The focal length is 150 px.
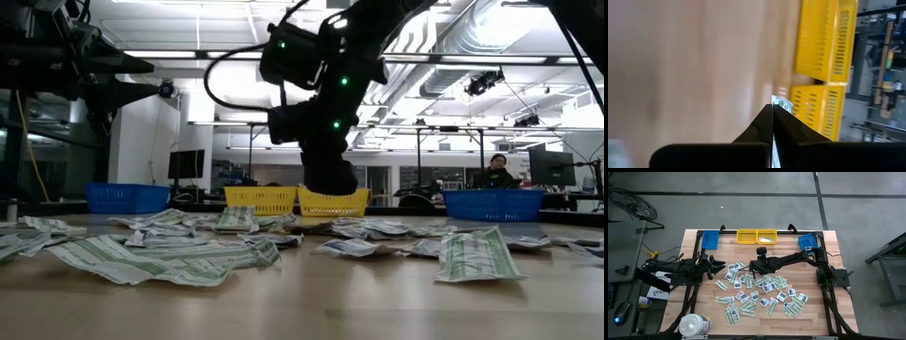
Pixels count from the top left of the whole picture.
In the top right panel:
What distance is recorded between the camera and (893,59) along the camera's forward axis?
2303mm

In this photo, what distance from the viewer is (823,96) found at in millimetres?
202

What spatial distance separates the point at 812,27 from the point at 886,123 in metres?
4.951

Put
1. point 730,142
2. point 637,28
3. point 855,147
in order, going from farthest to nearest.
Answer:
point 730,142 → point 637,28 → point 855,147

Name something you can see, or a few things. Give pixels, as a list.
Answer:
- packet (782,105)

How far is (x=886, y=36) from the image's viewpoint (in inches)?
87.43

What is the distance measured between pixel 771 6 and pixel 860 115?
5433 millimetres

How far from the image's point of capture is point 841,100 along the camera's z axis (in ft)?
0.925

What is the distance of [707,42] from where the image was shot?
0.129 m

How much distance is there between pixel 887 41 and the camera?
220.1cm

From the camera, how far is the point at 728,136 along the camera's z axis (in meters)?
0.161

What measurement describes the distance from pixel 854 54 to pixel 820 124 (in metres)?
2.505

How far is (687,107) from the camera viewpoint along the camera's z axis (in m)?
0.123

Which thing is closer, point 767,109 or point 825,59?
point 767,109

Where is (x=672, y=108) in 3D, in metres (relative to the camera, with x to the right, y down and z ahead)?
(-0.067, 0.018, 0.115)

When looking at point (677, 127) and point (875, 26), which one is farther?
point (875, 26)

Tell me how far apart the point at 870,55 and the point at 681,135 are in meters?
3.381

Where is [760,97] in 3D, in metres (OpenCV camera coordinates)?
(0.000, 0.017, 0.192)
